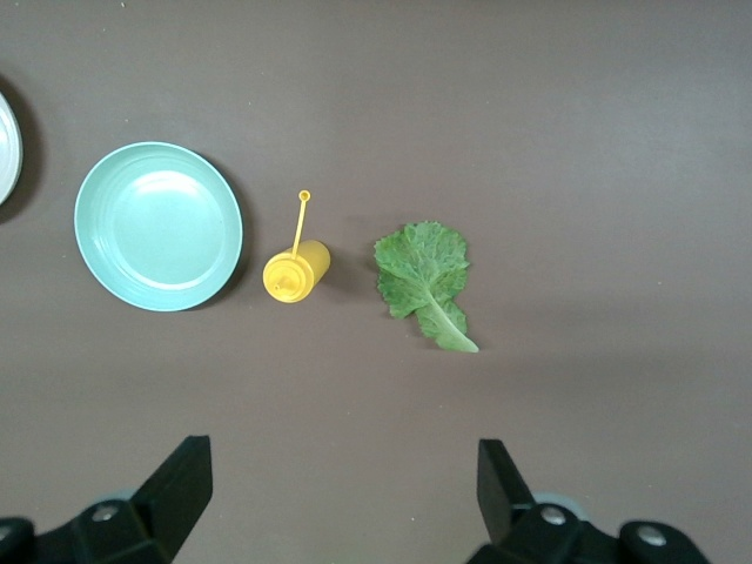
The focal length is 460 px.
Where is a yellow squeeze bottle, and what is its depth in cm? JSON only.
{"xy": [294, 270], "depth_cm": 41.1}
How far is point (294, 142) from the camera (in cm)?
53.7
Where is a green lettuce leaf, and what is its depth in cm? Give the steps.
Location: (421, 261)
Edge pixels: (417, 224), (429, 336)
Size in pixels = sqrt((429 - 417)^2 + (336 - 224)^2) = 113 px
Real size: about 13.6 cm
Distance from the camera = focal length * real size / size in pixels = 460 * 13.6 / 113 = 55.4 cm
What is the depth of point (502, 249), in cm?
55.6
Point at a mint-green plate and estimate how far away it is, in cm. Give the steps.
Location: (158, 222)
Edge pixels: (158, 142), (158, 310)
Size in pixels = 310 - 142 = 168 px
Real size: about 19.8 cm
Distance from the camera = focal length * real size / size in pixels = 460 * 19.8 / 168 = 54.2 cm
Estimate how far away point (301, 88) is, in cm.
52.6
